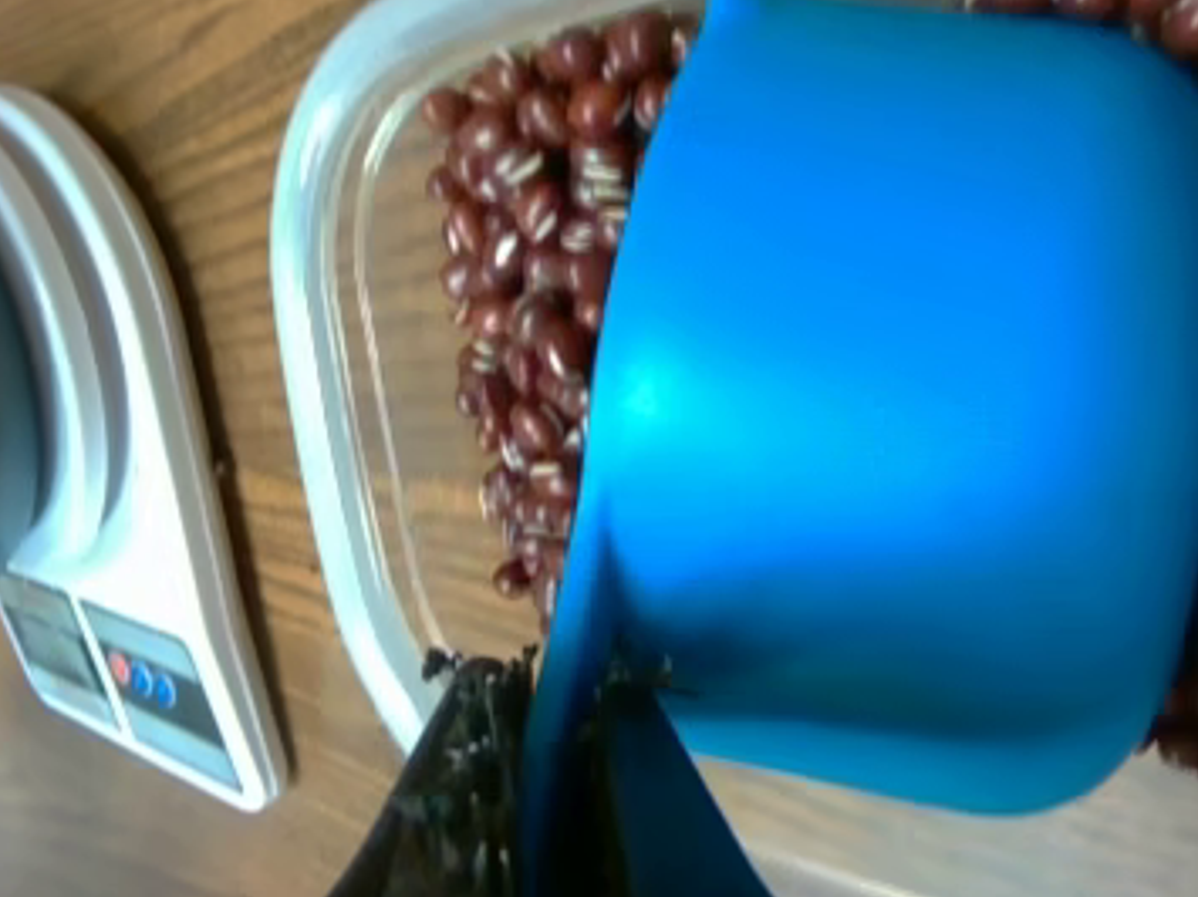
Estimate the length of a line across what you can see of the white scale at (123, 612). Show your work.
Actual size ≈ 21.8 cm
Opposite edges: (0, 88), (160, 768)
Size in the image = √((160 - 0)² + (768 - 88)²) = 699 px
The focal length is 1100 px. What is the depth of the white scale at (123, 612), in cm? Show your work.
Depth = focal length × actual size / size in the image = 1100 × 21.8 / 699 = 34.3 cm
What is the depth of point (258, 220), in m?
0.277
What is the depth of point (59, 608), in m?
0.366
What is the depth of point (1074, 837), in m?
0.176
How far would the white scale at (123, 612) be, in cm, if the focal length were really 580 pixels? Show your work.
Depth = focal length × actual size / size in the image = 580 × 21.8 / 699 = 18.1 cm
